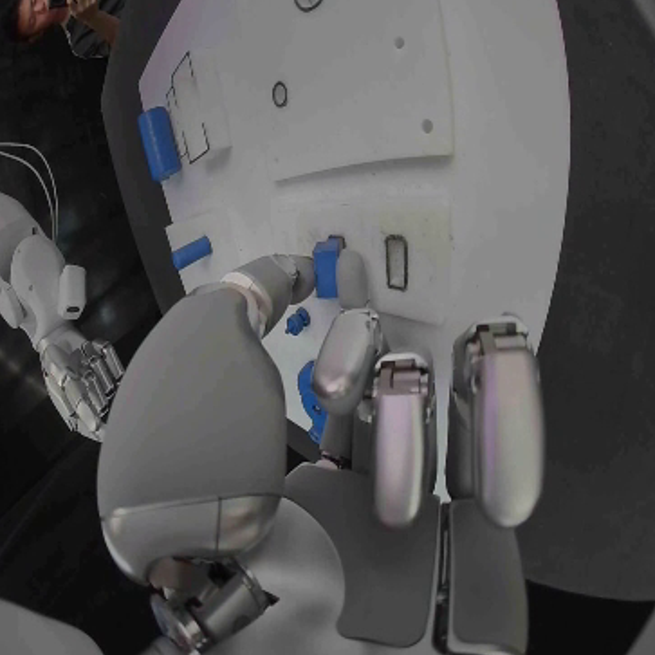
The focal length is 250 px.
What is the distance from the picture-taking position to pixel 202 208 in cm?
21.9

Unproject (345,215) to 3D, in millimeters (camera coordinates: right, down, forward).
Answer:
(10, -48, 128)

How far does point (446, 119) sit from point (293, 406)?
26.3cm

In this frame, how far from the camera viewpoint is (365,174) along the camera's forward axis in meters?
0.118

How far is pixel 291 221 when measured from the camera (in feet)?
0.499

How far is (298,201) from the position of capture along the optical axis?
0.491 feet

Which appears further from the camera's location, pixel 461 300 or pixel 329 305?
pixel 329 305

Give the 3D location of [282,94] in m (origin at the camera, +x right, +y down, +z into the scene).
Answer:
(-0.024, -0.105, 0.113)

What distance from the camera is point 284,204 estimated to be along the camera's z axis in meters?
0.155

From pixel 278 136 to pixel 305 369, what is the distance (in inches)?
5.85

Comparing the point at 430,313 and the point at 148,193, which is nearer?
the point at 430,313

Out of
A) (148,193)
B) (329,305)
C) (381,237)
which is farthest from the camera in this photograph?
(148,193)

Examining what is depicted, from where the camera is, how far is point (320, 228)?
0.463 feet

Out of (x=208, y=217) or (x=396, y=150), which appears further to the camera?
(x=208, y=217)

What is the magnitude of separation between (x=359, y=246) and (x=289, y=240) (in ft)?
0.174

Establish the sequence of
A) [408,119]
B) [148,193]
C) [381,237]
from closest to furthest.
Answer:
[408,119] → [381,237] → [148,193]

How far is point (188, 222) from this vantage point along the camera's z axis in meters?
0.229

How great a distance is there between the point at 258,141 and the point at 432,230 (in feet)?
0.400

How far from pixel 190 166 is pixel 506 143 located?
0.256 metres

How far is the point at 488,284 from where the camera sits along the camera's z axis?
0.104 m

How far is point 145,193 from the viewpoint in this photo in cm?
31.0

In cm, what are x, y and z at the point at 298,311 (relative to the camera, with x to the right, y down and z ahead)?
(-2.3, -1.0, 19.4)

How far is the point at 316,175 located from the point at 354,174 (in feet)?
0.083
